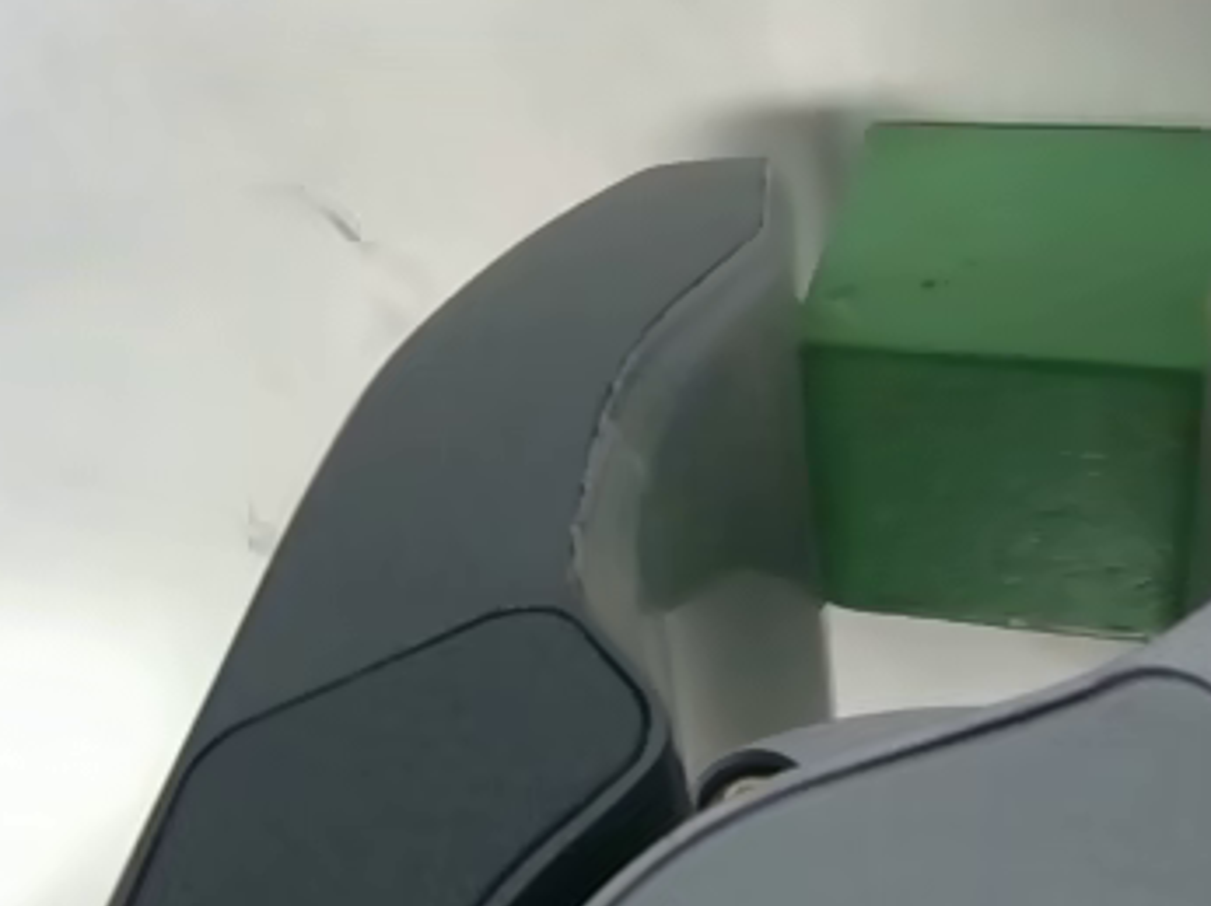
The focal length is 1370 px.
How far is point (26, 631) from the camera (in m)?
0.27
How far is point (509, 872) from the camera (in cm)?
6.3
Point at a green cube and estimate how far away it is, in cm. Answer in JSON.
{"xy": [1020, 379], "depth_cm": 11.9}
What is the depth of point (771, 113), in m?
0.16
